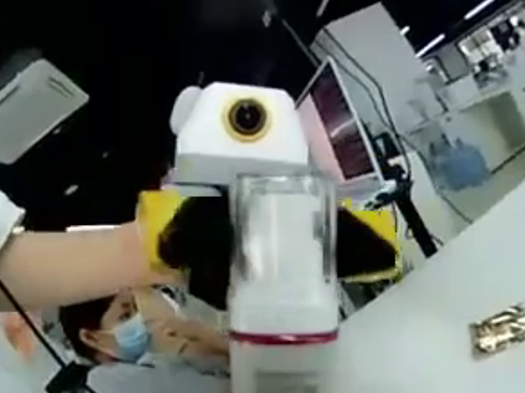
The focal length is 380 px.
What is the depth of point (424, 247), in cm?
80.7
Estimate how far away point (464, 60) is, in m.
4.601
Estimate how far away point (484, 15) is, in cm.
419.6
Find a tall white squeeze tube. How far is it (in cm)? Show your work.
Pixel: (284, 280)
Opposite edges: (231, 360), (334, 360)
Size in pixels = 334 - 231 = 103 px
Physical size ≈ 2.8 cm
Depth = focal length × physical size / size in pixels = 380 × 2.8 / 103 = 10.3 cm
